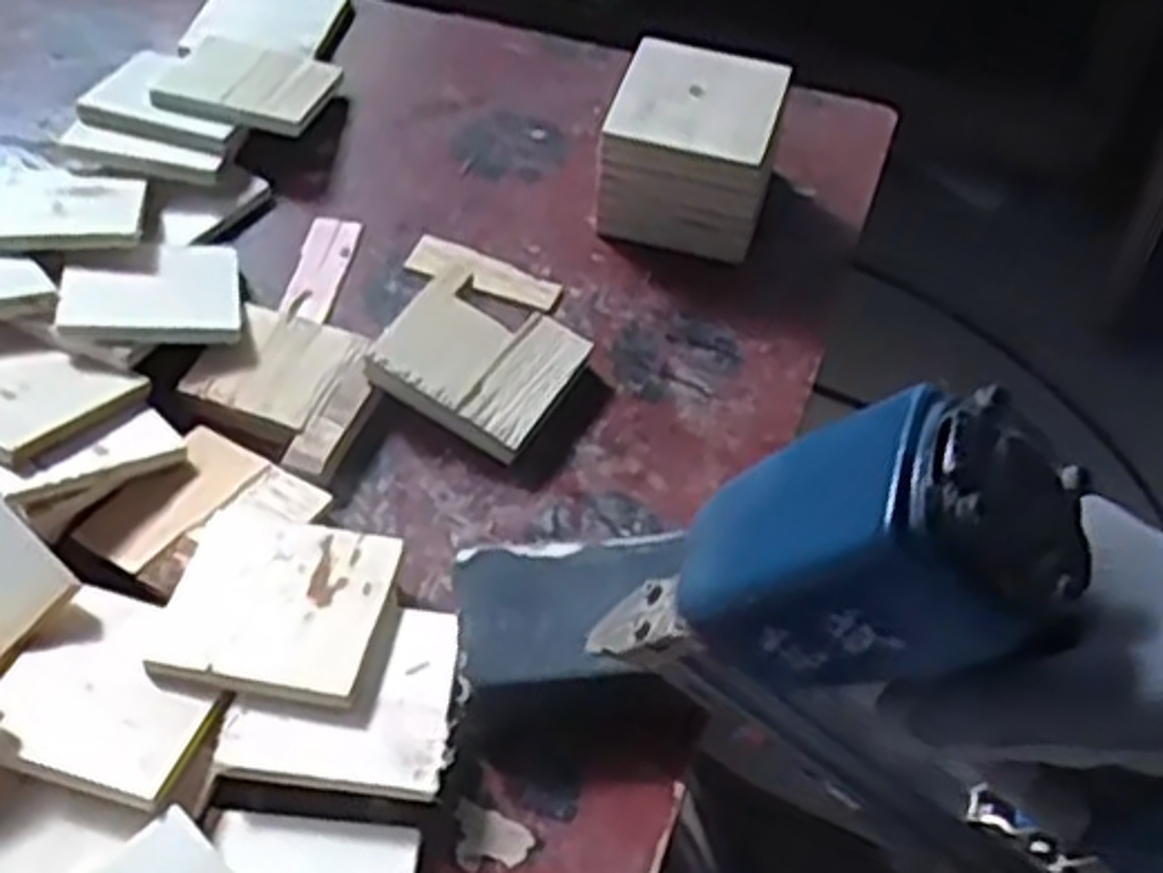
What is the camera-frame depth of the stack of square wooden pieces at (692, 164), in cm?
74.2
